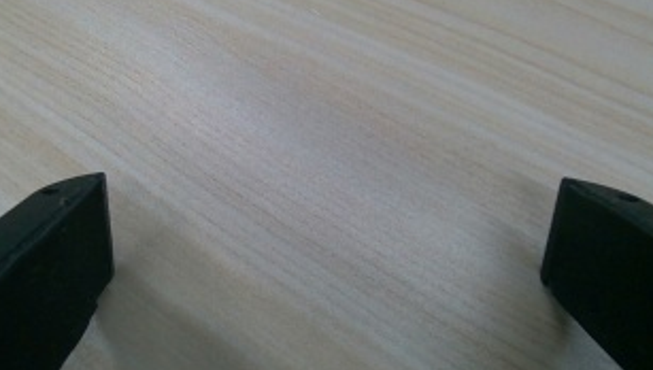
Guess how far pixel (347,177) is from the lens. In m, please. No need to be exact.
Around 0.11 meters
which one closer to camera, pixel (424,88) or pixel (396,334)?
Pixel (396,334)
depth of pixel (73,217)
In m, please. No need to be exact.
Around 0.07 meters
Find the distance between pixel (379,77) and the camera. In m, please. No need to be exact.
Around 0.12 meters
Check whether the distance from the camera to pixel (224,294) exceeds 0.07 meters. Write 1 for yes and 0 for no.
1
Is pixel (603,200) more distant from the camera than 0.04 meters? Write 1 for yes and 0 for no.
1
